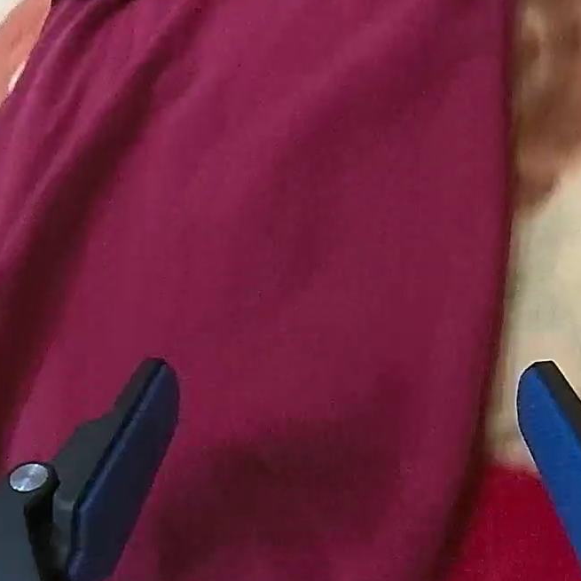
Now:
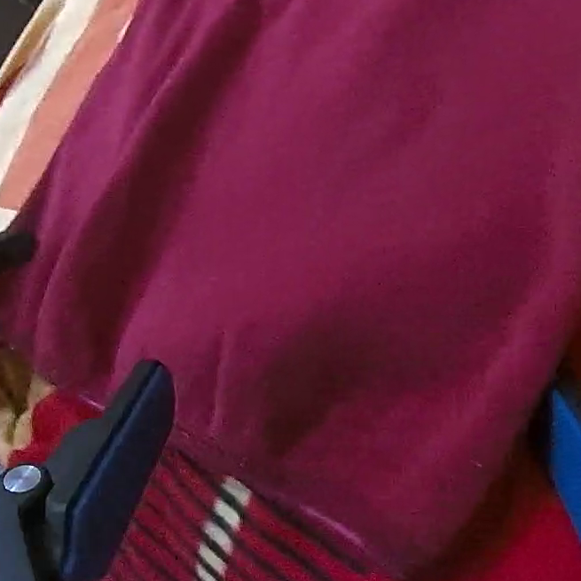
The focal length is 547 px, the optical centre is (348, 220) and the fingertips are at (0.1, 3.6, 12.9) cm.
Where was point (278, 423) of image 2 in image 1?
[165, 555]
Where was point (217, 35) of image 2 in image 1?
[107, 112]
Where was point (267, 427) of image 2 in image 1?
[155, 557]
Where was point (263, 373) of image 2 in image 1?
[158, 501]
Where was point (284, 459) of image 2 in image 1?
out of view
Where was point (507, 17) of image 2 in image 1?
[401, 158]
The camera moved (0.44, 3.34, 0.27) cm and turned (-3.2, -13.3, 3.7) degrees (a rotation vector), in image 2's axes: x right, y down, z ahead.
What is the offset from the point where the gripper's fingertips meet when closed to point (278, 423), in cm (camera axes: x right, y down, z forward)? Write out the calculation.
In image 1: (165, 555)
Lens distortion: too large to triangulate
Depth ≈ 13.4 cm
Right of the camera ≈ -1.8 cm
Down from the camera ≈ 5.3 cm
Offset = (right, down, depth) - fingertips = (-1.8, 5.3, 13.4) - (0.1, 3.6, 12.9) = (-1.9, 1.7, 0.5) cm
If I closed now, would that point be between the fingertips? maybe
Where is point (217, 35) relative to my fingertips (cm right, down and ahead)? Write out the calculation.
In image 1: (107, 112)
Lens distortion: too large to triangulate
Depth ≈ 25.3 cm
Right of the camera ≈ -6.4 cm
Down from the camera ≈ -9.1 cm
Offset = (right, down, depth) - fingertips = (-6.4, -9.1, 25.3) - (0.1, 3.6, 12.9) = (-6.5, -12.7, 12.4) cm
If I closed now, would that point be between the fingertips? no
